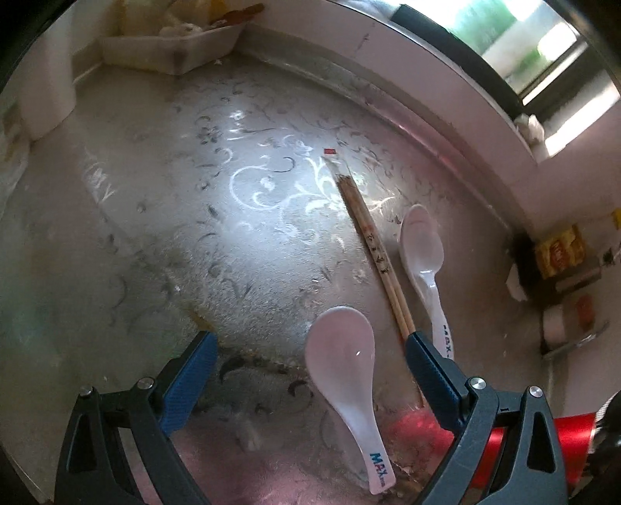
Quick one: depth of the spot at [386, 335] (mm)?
166 mm
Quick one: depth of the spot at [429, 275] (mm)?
177 mm
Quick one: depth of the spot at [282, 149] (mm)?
191 mm
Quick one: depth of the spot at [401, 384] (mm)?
156 mm
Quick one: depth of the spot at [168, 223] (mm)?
138 mm
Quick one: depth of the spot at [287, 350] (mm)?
140 mm
